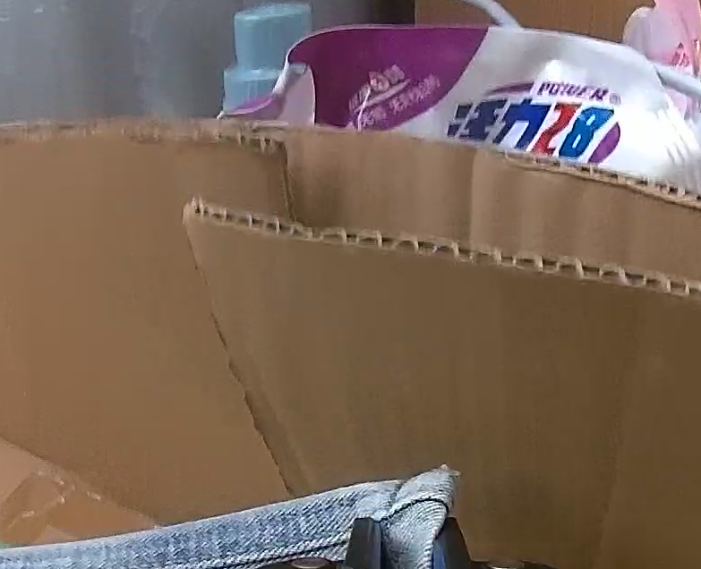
Of point (144,21) and point (230,301), the lower depth value goes to point (230,301).
Of point (540,319) and point (626,157), the lower depth value goes to point (540,319).
Of point (397,446) and point (114,311), the lower depth value goes to point (397,446).
The depth of point (316,406) is 0.195 metres.
